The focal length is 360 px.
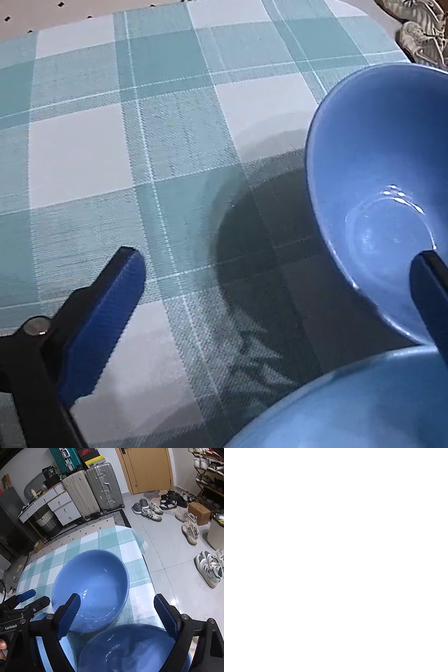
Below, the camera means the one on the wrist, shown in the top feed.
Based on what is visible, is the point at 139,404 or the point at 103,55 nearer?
the point at 139,404

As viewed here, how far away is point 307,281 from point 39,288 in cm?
18.6

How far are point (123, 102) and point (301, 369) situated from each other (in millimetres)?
249

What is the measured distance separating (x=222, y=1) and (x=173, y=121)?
17.7 cm

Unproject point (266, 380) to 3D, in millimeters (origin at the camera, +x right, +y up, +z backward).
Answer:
(24, -103, -219)

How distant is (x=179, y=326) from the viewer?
228mm

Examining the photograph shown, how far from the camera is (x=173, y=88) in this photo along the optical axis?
0.297m

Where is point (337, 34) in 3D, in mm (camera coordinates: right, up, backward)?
(123, 207, -343)

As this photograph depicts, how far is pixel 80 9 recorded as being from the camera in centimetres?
110.8

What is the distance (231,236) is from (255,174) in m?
0.054

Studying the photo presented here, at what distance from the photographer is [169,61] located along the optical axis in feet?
1.010

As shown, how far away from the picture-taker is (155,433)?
0.201 metres

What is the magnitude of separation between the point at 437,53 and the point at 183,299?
1352 mm

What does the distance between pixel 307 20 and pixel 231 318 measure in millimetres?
322

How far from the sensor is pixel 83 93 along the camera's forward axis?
0.944ft

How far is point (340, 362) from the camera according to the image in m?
0.225

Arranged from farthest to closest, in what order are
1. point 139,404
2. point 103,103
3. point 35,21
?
point 35,21
point 103,103
point 139,404

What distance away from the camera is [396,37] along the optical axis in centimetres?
120.0

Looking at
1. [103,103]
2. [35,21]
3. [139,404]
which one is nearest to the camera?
[139,404]

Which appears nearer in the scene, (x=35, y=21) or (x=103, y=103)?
(x=103, y=103)

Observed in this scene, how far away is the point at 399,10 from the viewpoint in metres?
1.236

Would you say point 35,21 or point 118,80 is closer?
point 118,80

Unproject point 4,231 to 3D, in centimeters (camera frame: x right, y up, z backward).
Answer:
(-16.7, -1.5, -23.7)
